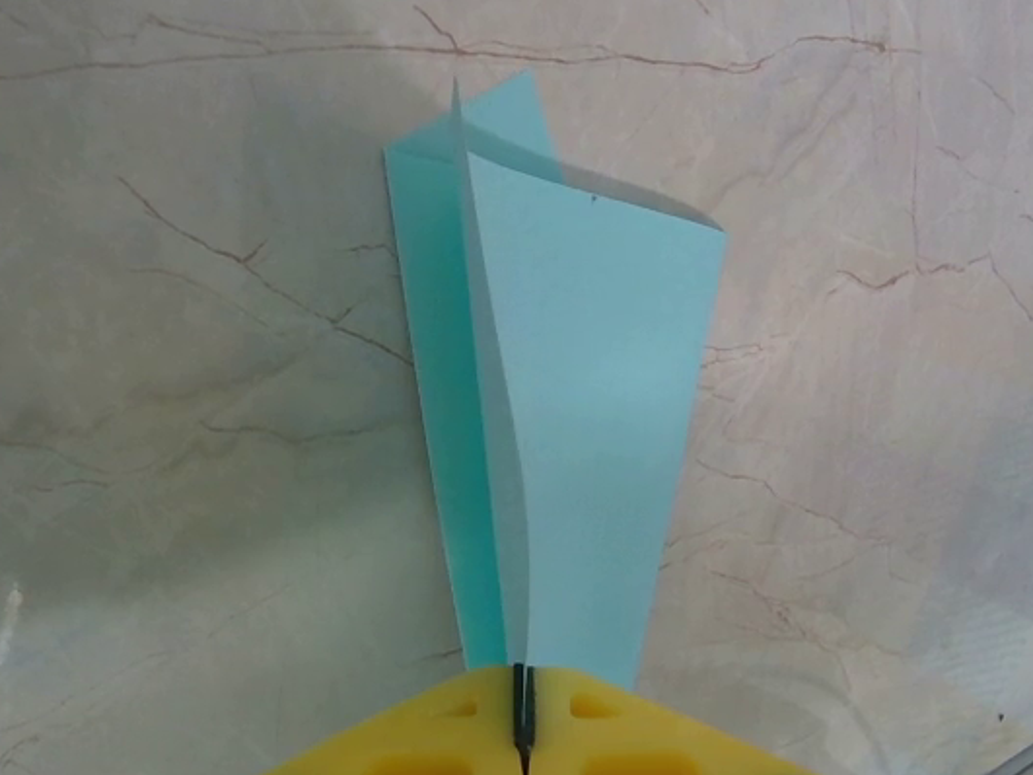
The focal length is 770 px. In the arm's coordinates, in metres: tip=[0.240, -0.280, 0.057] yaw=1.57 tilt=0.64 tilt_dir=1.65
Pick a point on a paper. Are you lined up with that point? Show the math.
Paper: pixel (559, 300)
Going straight down, the gripper lands at: (374, 563)
Gap right in the picture ≈ 0.036 m
Gap up in the picture ≈ 0.038 m
Picture right, in the arm's axes = (cos(yaw), sin(yaw)) = (cos(1.57), sin(1.57)) = (0.001, 1.000)
Picture up, in the arm's axes = (-sin(yaw), cos(yaw)) = (-1.000, 0.001)
Move = gap right × picture right + gap up × picture up = 0.036 × (0.001, 1.000) + 0.038 × (-1.000, 0.001) = (-0.038, 0.036) m
New position = tip + move = (0.240, -0.280) + (-0.038, 0.036) = (0.202, -0.244) m
Length of the move = √((-0.038)² + 0.036²) = 0.052 m
Lined up (within 0.02 m)? 0.052 ≥ 0.02, so no
